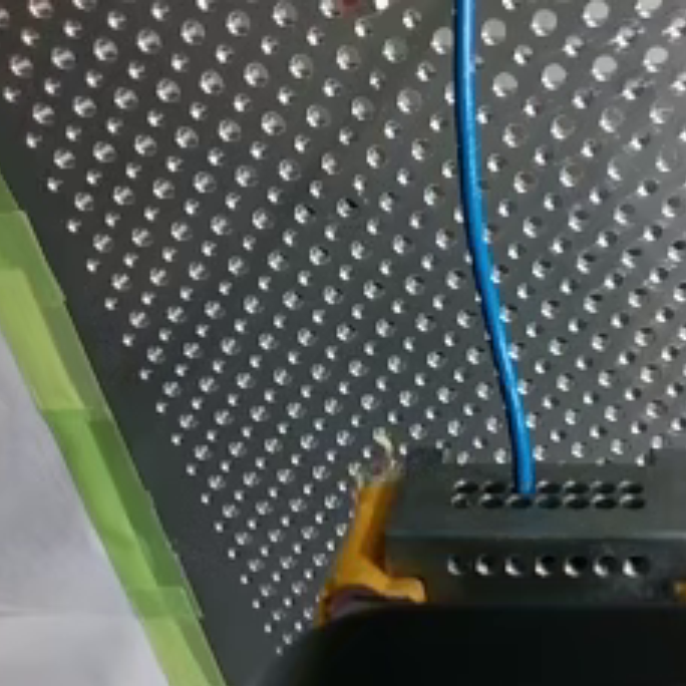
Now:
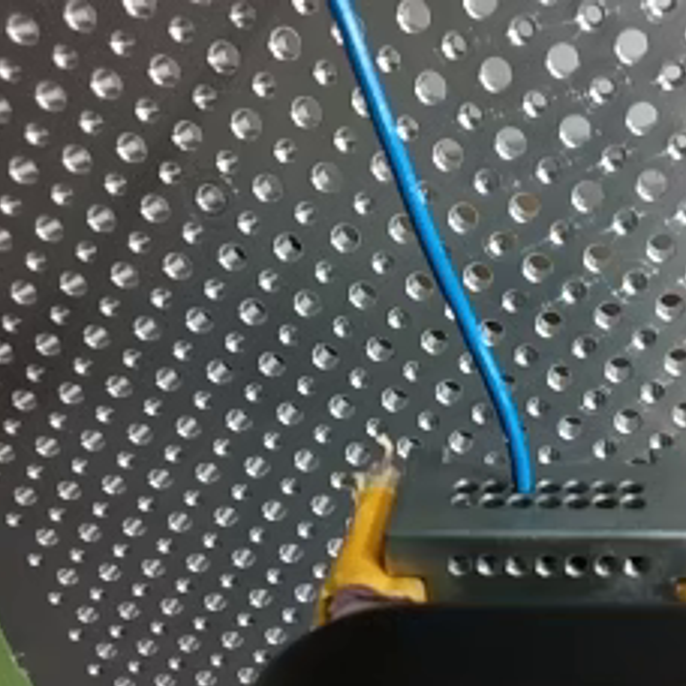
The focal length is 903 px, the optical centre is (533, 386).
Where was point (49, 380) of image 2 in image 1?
[215, 336]
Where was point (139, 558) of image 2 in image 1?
[274, 468]
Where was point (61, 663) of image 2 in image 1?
[206, 547]
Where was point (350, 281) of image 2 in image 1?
[449, 269]
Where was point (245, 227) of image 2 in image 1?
[372, 228]
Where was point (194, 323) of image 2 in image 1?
[328, 296]
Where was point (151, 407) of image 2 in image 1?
[291, 357]
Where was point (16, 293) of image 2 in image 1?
[193, 272]
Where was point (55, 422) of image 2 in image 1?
[216, 367]
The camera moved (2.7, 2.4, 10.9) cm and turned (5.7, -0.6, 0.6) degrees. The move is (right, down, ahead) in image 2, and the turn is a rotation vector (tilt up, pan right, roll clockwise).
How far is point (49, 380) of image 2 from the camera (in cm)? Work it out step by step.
Same point in image 1: (215, 336)
Lens distortion: small
Without the rotation = (215, 336) rotated by (-5.7, 0.6, -0.6) degrees = (226, 429)
Parallax in x = 226 - 49 = 177 px
Pixels from centre = 226 - 533 = -307 px
Depth = (focal length · move right - pixels from centre · move ahead) / parallax = (903 · 2.7 - (-307) · 10.9) / 177 = (2438.1 - (-3346.3)) / 177 = 5784.4 / 177 = 32.7 cm
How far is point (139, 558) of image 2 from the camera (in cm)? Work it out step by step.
Same point in image 1: (274, 468)
Lens distortion: small
Without the rotation = (274, 468) rotated by (-5.7, 0.6, -0.6) degrees = (282, 562)
Parallax in x = 282 - 139 = 143 px
Pixels from centre = 282 - 533 = -251 px
Depth = (focal length · move right - pixels from centre · move ahead) / parallax = (903 · 2.7 - (-251) · 10.9) / 143 = (2438.1 - (-2735.9)) / 143 = 5174 / 143 = 36.2 cm
